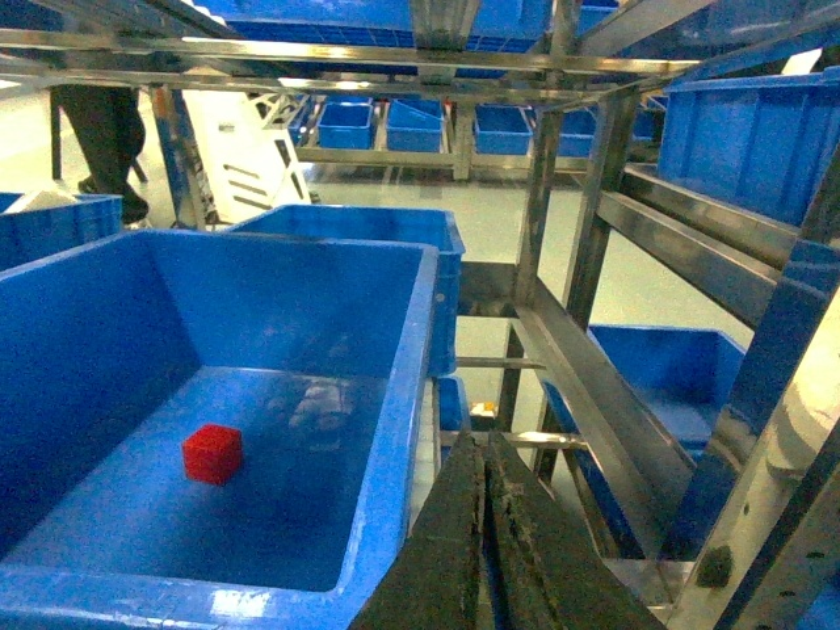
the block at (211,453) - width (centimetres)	5
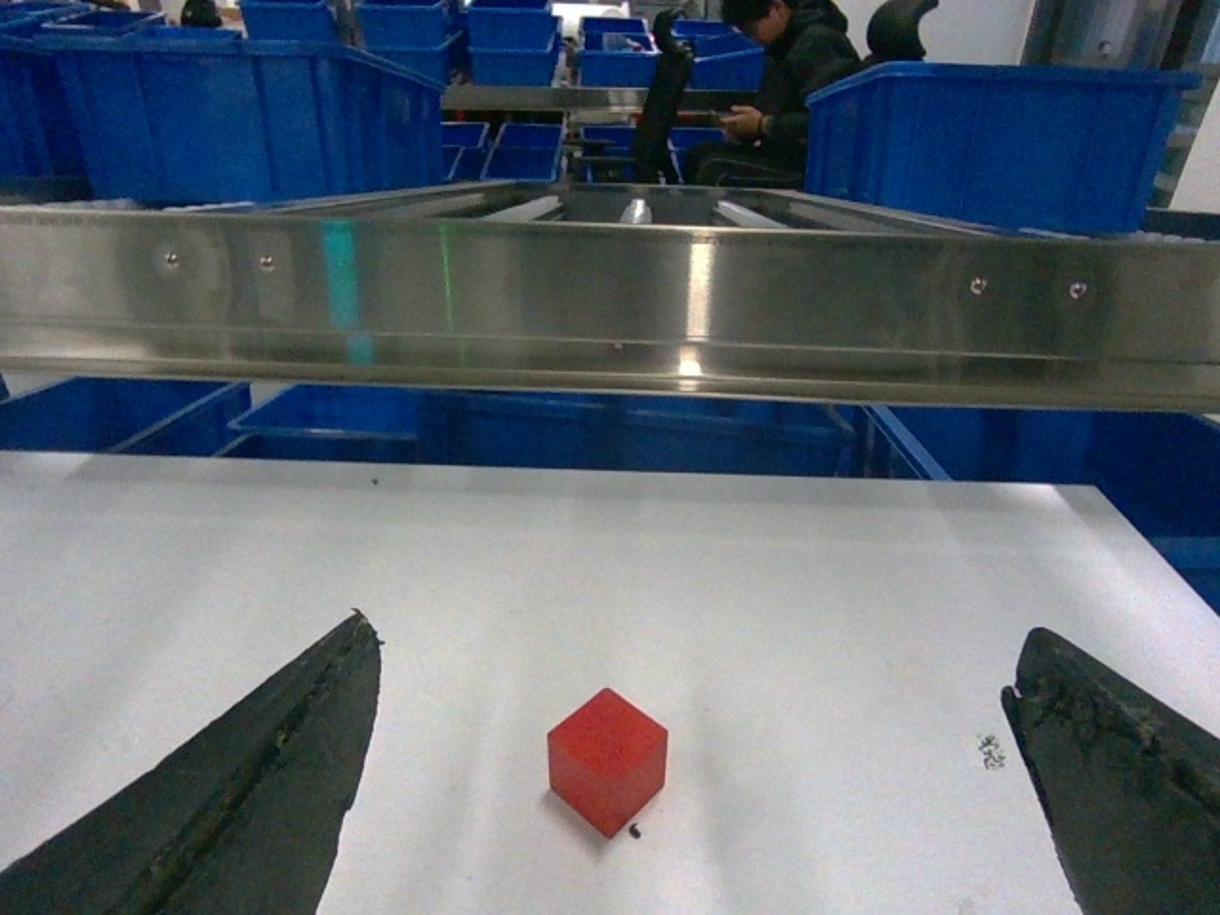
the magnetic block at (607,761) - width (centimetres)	5
